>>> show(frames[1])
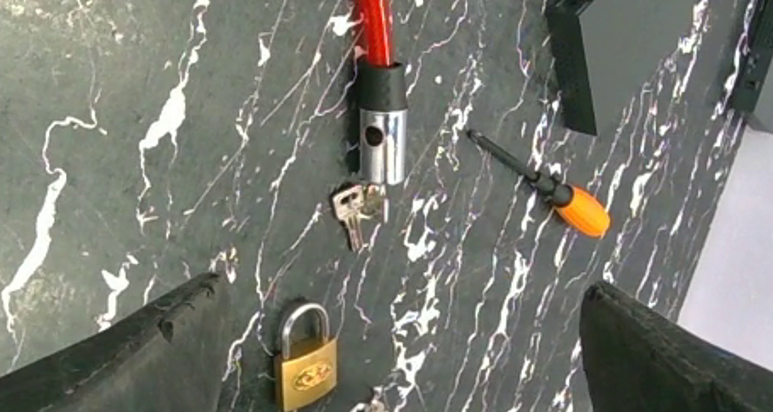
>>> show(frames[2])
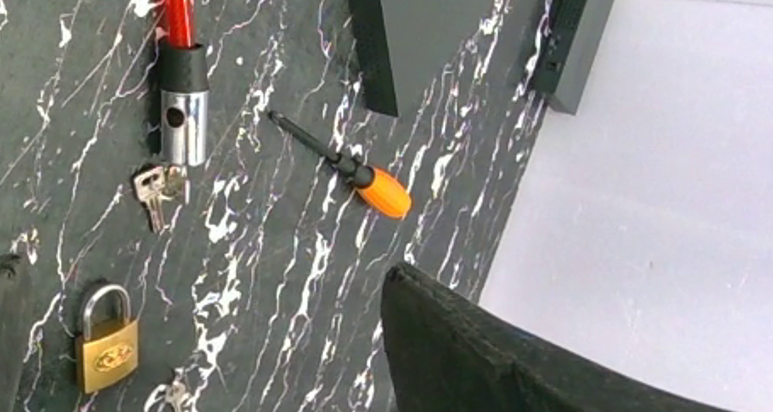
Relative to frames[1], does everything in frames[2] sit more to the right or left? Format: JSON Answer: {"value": "left"}
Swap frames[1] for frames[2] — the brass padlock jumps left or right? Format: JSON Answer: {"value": "left"}
